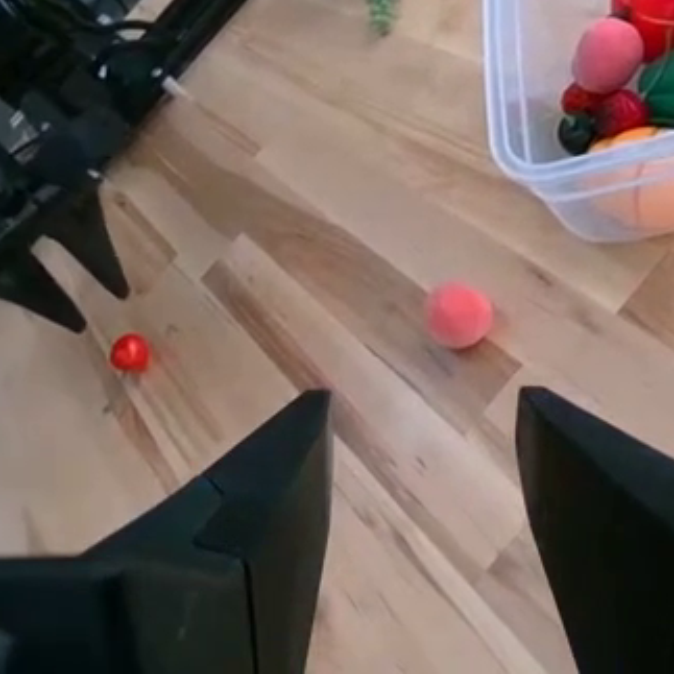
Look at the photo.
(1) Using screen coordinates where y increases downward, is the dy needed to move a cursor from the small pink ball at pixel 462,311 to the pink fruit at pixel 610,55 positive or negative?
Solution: negative
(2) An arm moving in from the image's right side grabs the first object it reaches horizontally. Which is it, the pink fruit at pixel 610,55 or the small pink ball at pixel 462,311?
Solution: the pink fruit
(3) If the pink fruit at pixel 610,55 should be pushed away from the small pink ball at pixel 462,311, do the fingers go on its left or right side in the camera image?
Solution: left
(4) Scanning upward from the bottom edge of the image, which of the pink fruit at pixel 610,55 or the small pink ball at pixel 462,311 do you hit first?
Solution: the small pink ball
